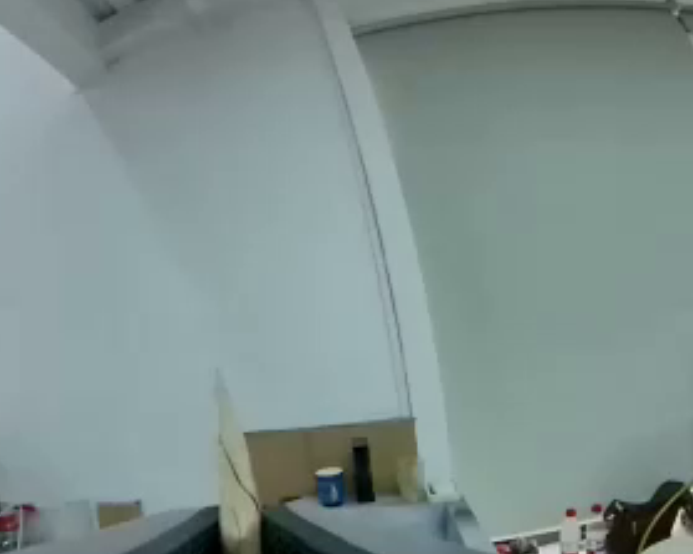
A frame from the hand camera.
What's the camera depth reading for the spot at 515,145? Report lengths in m. Return JSON. -> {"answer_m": 1.36}
What distance separates the spot at 304,237 from the spot at 515,145? Report lengths in m. Return JSON. -> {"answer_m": 0.86}
What's the depth of the spot at 254,232 in this frame? Report lengths in m. Return JSON. -> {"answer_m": 1.21}
Now find how far the spot at 254,232 is from the spot at 537,162. Report lengths in m. Return JSON. -> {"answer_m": 1.04}
How far does the spot at 542,334 lie from the point of view of this shot? Report lengths in m. Return JSON. -> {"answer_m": 1.21}
the depth at the spot at 304,237? Report lengths in m. Return JSON. -> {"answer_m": 1.19}
what's the real distance the spot at 132,234 to the spot at 542,334
Report lengths in m. Return JSON. -> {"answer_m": 1.47}
